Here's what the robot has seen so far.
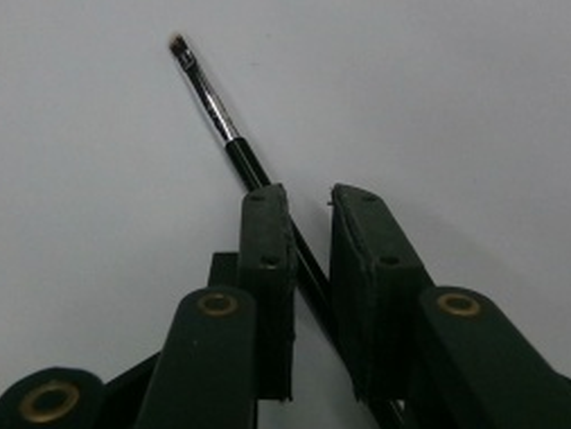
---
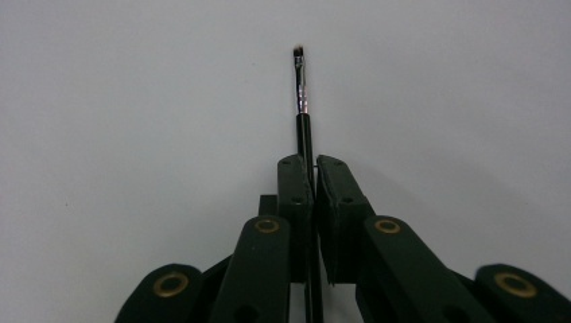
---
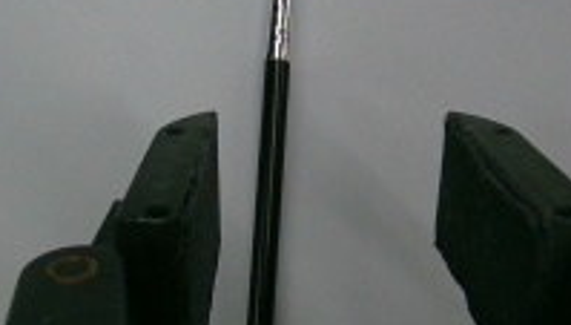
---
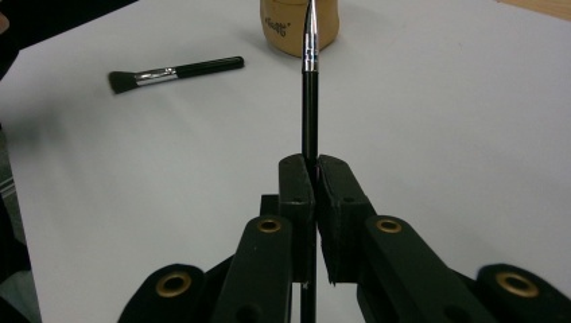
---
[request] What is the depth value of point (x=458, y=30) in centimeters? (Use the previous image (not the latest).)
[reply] Approximately 15.1 centimeters.
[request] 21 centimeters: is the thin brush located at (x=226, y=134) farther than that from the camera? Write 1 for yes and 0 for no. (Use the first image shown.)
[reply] 0
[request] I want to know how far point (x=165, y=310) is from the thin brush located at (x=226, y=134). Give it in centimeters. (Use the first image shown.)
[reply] Estimated: 4.5 centimeters.
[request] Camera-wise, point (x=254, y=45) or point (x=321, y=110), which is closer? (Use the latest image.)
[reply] Point (x=321, y=110), it seems.
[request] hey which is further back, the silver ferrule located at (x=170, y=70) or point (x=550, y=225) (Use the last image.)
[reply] Looks like the silver ferrule located at (x=170, y=70).
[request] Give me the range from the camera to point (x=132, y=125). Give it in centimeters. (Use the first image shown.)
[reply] Close to 12.3 centimeters.
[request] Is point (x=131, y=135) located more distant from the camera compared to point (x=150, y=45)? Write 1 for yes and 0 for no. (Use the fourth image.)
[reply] 0
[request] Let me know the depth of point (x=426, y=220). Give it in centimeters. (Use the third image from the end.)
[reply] Somewhere near 11.0 centimeters.
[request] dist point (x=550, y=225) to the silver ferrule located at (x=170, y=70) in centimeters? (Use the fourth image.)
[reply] About 34.5 centimeters apart.
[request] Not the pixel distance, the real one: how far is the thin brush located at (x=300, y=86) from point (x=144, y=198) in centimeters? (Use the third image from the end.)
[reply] roughly 7.9 centimeters
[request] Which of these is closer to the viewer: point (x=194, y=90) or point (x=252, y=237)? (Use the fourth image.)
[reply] Point (x=252, y=237) is closer.
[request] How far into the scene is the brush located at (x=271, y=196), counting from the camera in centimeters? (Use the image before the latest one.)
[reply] 14.5 centimeters.
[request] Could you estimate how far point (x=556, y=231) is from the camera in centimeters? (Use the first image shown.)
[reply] About 11.7 centimeters.
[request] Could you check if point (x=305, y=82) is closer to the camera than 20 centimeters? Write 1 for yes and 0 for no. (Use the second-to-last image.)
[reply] 1
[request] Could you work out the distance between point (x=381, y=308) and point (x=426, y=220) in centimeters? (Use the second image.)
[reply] I get 5.7 centimeters.
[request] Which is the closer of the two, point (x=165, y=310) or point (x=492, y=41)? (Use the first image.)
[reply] Point (x=165, y=310) is closer to the camera.
